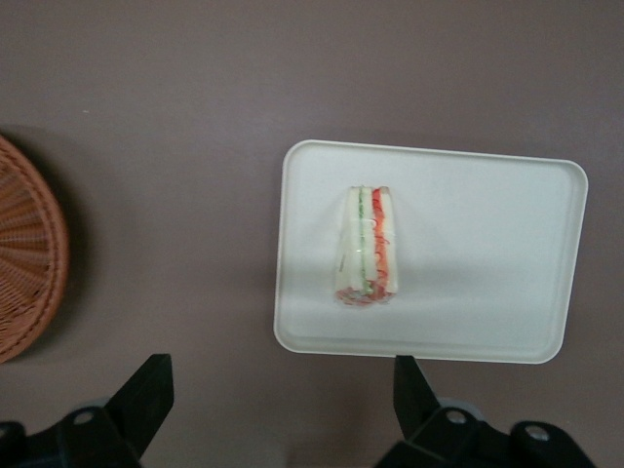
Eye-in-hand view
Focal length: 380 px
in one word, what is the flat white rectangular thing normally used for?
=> serving
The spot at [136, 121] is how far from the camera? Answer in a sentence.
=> Relative to the camera, the spot at [136, 121] sits at a depth of 17.7in.
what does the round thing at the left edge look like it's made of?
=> woven wicker
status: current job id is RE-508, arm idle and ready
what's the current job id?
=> the current job id is RE-508.
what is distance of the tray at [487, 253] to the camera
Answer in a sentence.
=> The depth of the tray at [487, 253] is 19.1in.
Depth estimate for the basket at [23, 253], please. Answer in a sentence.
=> From the viewpoint of this photo, the basket at [23, 253] is 17.8in away.
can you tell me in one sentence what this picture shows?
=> a wrapped sandwich sits on a white tray on a grayish-brown surface, with part of a reddish-brown woven basket at the left and black gripper fingers at the bottom.
